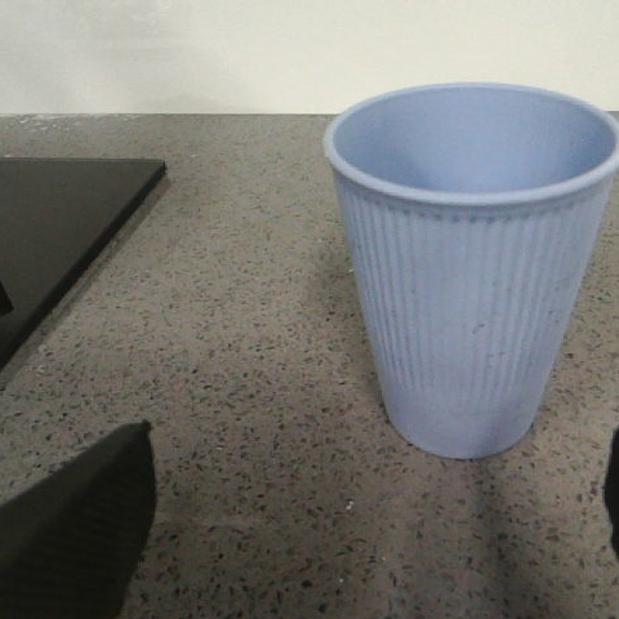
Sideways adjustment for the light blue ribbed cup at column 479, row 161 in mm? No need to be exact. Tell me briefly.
Estimate: 28mm to the right.
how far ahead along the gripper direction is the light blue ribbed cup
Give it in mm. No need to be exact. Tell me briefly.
Approx. 116mm.
